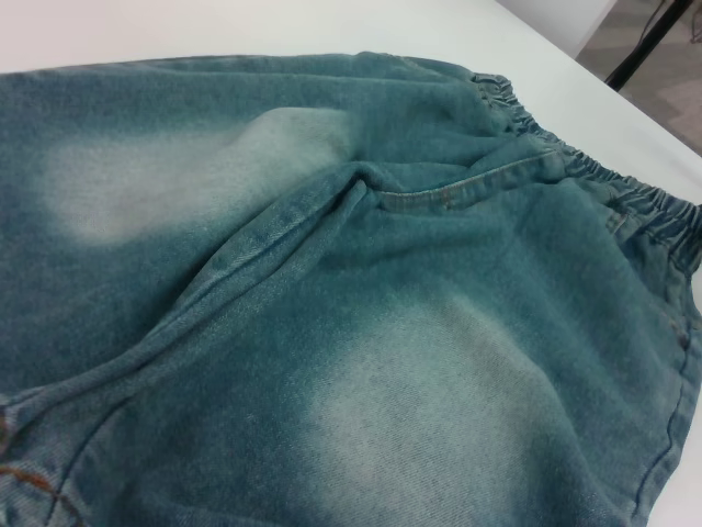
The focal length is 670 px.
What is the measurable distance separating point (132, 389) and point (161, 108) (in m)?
0.185

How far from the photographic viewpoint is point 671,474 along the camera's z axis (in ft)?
1.100

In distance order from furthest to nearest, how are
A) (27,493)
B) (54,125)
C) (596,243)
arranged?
(596,243) → (54,125) → (27,493)

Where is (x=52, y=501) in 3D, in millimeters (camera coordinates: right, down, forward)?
(-83, 67, 191)

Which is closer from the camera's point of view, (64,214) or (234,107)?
(64,214)

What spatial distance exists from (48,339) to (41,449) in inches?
1.98

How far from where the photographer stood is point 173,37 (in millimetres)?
428

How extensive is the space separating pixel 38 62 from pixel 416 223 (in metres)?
0.216

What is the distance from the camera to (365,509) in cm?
24.6

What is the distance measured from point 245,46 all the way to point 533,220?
23.0 centimetres

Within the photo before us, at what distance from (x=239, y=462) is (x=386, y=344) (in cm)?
10.0

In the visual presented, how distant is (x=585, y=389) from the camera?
0.352 meters

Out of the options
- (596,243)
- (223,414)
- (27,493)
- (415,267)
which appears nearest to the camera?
(27,493)

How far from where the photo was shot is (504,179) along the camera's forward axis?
45.7 centimetres

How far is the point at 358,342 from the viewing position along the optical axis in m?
0.305

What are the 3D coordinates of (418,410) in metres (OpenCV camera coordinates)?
(0.033, 0.063, 0.292)

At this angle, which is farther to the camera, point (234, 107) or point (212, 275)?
point (234, 107)

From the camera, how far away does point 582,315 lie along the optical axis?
39.5 cm

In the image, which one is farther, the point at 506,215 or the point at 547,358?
the point at 506,215

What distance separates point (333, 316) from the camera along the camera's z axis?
12.20 inches

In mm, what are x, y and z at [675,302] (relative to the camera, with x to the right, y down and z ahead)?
(224, 24, 457)

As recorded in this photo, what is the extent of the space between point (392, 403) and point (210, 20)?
1.030 ft

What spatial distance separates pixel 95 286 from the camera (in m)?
0.254
